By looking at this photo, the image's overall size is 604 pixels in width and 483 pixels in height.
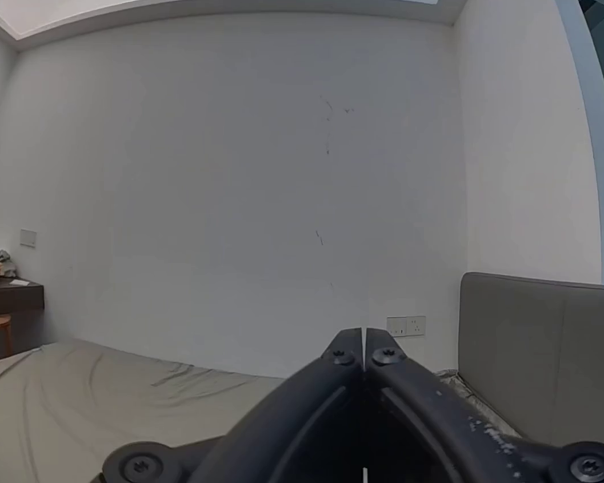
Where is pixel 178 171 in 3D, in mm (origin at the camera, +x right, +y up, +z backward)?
(-611, 317, -1505)

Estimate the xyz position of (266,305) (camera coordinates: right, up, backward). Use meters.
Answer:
(-0.164, -0.285, -1.439)

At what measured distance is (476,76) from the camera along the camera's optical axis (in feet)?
3.88

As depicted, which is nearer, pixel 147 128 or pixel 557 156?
pixel 557 156

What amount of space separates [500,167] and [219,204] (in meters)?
1.21

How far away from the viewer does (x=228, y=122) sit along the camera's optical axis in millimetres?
1491

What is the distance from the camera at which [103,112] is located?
157.4 centimetres

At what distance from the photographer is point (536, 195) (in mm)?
801

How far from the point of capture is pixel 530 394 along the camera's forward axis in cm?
70.3

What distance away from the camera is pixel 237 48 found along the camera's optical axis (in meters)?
1.51

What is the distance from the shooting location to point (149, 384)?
1.19 metres

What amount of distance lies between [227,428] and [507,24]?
1735 millimetres

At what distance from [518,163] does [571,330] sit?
61.3 cm

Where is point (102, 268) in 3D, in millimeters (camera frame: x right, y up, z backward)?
(-1052, -172, -1532)

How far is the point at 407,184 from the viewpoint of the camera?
1.40 metres

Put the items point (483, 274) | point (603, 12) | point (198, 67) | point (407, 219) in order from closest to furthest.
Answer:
point (483, 274)
point (407, 219)
point (198, 67)
point (603, 12)

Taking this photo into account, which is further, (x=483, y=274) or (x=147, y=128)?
(x=147, y=128)

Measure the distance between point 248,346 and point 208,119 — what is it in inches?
42.64

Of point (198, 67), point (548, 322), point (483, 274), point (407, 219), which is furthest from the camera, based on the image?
point (198, 67)

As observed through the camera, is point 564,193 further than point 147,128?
No

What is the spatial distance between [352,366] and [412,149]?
4.843 ft

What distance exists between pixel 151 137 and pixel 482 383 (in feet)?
6.12

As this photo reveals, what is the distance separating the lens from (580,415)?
0.48 metres
